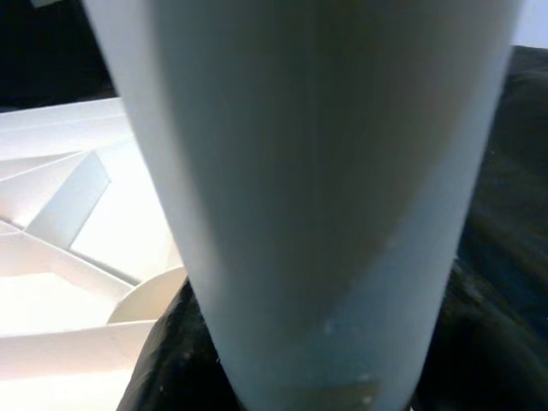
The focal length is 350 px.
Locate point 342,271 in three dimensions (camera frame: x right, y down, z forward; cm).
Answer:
(1.0, 1.1, 5.2)

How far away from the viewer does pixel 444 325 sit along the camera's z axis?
0.200ft

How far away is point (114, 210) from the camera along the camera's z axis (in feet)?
0.731

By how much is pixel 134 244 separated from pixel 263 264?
0.159 m

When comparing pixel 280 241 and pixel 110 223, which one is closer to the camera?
pixel 280 241

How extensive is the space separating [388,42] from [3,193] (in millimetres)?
261

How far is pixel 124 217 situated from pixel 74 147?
0.096 meters

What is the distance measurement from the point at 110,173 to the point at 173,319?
0.734 feet

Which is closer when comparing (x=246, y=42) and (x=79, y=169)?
(x=246, y=42)

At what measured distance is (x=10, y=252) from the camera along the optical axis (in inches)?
7.26

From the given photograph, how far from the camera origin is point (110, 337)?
0.126 meters

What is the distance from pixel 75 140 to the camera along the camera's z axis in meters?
0.271

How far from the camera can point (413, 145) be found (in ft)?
0.157

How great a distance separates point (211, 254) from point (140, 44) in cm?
3.1

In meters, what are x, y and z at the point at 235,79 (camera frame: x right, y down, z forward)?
(-0.005, -0.014, 0.040)

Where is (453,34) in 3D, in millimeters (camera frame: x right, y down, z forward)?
(23, -22, 45)

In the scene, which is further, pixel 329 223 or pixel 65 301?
pixel 65 301

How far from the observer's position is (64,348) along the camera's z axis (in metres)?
0.125

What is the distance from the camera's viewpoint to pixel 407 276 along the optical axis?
57mm

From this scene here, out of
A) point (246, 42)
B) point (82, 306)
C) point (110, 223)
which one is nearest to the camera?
point (246, 42)

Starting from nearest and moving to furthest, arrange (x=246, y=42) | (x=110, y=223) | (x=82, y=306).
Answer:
(x=246, y=42)
(x=82, y=306)
(x=110, y=223)

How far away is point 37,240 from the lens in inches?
7.58

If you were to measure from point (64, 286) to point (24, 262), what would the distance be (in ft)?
0.109
